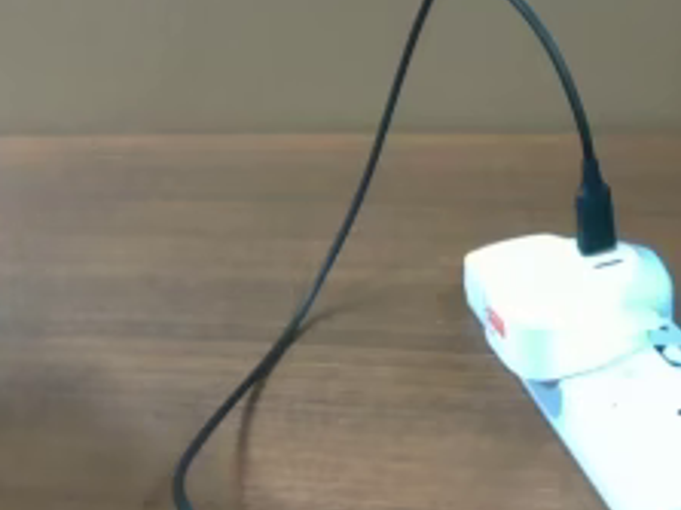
The surface at <187, 151> is how far from the camera?
~65.4cm
camera to the surface at <340, 35> distance pls
~63.0cm
Looking at this photo, what's the depth of the surface at <441, 505>?
~35.7cm
How far back from the lens is the surface at <520, 175>?
~57.2cm
